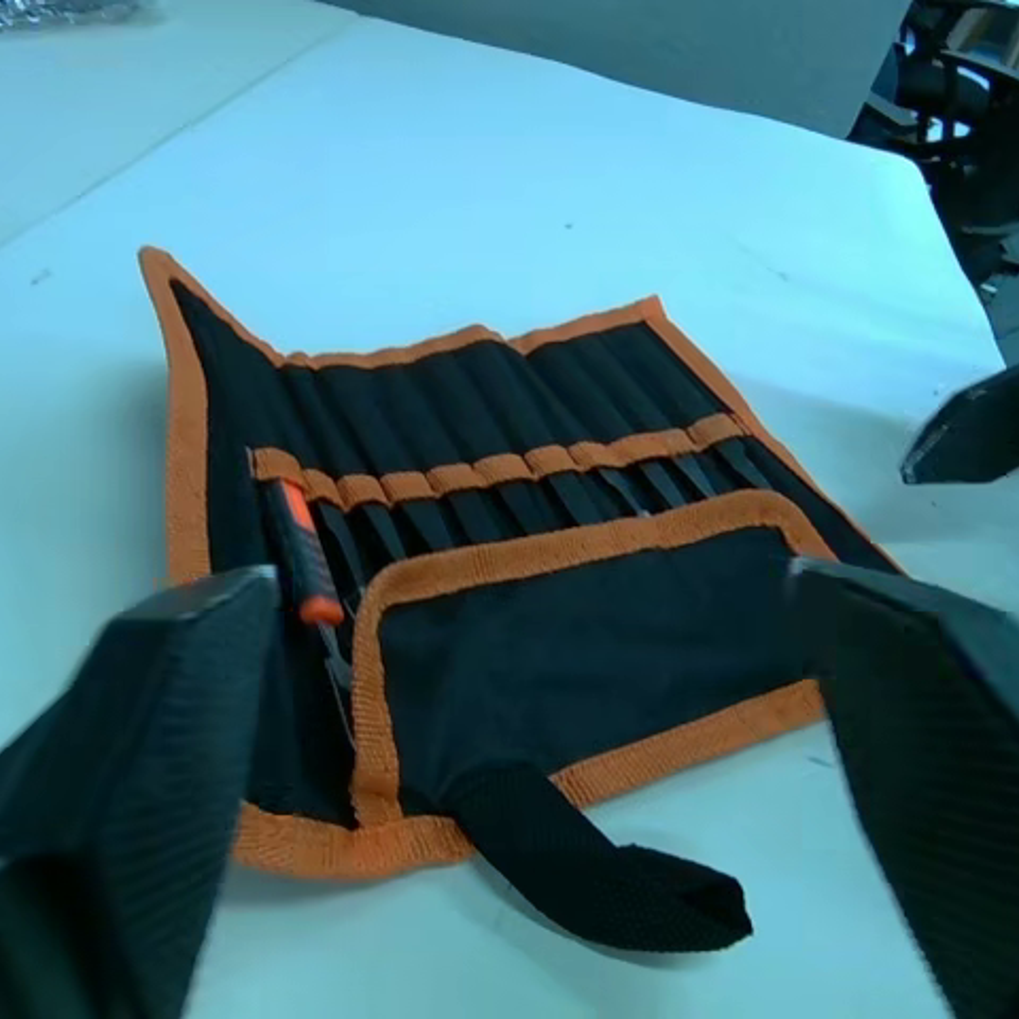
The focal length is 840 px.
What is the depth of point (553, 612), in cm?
20.9
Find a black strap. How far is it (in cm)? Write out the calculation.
Pixel: (620, 896)
Edges: (450, 792), (724, 946)
Span in the image = √((724 - 450)² + (946 - 792)²) = 314 px
True span ≈ 6.0 cm
Distance from the camera = focal length × true span / span in the image = 840 × 6.0 / 314 = 16.1 cm
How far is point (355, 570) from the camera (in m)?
0.21
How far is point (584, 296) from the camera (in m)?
0.34
